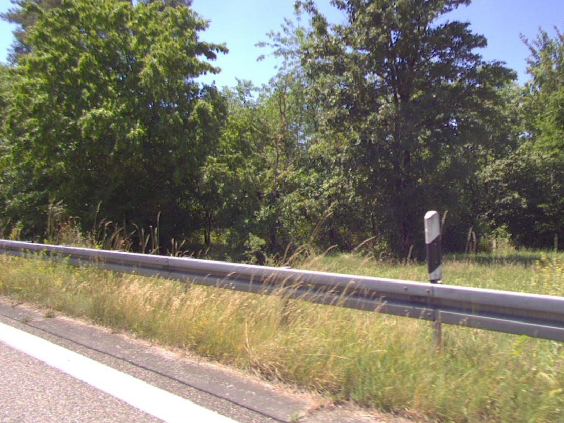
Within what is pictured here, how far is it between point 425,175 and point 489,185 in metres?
8.39

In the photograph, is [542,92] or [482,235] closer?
[482,235]

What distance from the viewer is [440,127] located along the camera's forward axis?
1507cm

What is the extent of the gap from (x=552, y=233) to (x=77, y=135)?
676 inches

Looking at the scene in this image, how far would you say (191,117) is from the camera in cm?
1353

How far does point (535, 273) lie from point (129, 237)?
10.2m

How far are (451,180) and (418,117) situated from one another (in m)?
2.49

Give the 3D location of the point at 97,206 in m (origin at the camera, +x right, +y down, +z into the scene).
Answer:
(-4.77, -0.13, 14.24)

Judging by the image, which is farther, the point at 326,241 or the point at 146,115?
the point at 326,241

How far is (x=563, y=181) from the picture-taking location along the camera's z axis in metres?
20.3

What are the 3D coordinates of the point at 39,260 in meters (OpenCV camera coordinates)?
(-4.34, 0.86, 10.00)

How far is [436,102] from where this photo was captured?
12938mm

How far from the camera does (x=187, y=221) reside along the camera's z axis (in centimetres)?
1576

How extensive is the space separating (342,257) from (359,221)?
181 centimetres

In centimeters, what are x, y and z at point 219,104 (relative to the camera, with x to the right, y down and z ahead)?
(-168, -285, 1437)

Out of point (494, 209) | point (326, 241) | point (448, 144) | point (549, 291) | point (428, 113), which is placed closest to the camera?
point (549, 291)

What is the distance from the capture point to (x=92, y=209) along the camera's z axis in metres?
14.8

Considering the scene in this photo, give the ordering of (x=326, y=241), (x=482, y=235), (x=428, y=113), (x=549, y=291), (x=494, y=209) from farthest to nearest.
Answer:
(x=494, y=209)
(x=326, y=241)
(x=482, y=235)
(x=428, y=113)
(x=549, y=291)

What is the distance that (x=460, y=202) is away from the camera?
49.5 feet

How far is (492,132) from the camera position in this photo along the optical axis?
13.6m

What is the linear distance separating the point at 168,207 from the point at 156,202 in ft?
3.07

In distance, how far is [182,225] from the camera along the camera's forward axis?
600 inches

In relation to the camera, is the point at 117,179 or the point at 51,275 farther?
the point at 117,179
